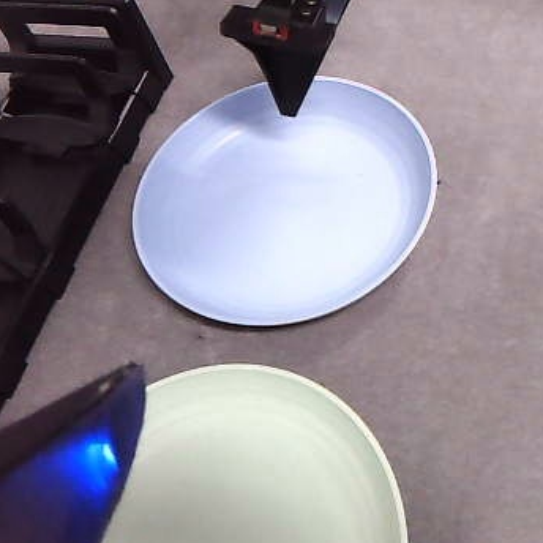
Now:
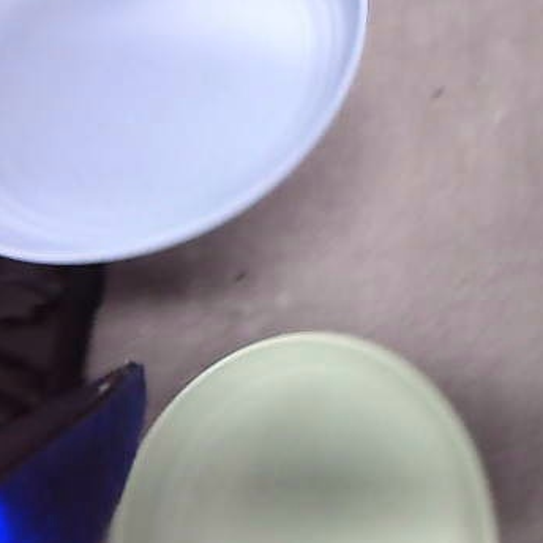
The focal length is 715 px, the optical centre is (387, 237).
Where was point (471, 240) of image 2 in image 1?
[438, 318]
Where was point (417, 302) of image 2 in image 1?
[377, 363]
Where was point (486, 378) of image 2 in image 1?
[427, 447]
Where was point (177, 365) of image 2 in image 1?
hidden
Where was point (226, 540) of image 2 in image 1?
on the gripper
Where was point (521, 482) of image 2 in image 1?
on the gripper
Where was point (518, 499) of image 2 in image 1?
on the gripper
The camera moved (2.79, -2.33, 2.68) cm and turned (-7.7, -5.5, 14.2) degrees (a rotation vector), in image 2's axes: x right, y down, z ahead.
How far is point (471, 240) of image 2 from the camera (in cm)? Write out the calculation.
In image 1: (438, 318)
Lens distortion: small
Without the rotation = (438, 318) rotated by (7.7, 5.5, -14.2) degrees = (513, 199)
Parallax in x = 513 - 471 = 42 px
Pixels from centre = 513 - 387 = 126 px
Depth = (focal length × move right - pixels from centre × move ahead) / parallax = (715 × 2.79 - 126 × 2.68) / 42 = (1994.85 - 337.68) / 42 = 1657.17 / 42 = 39.5 cm
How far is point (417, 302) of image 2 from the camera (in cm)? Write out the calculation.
In image 1: (377, 363)
Lens distortion: small
Without the rotation = (377, 363) rotated by (7.7, 5.5, -14.2) degrees = (464, 257)
Parallax in x = 464 - 417 = 47 px
Pixels from centre = 464 - 387 = 77 px
Depth = (focal length × move right - pixels from centre × move ahead) / parallax = (715 × 2.79 - 77 × 2.68) / 47 = (1994.85 - 206.36) / 47 = 1788.49 / 47 = 38.1 cm
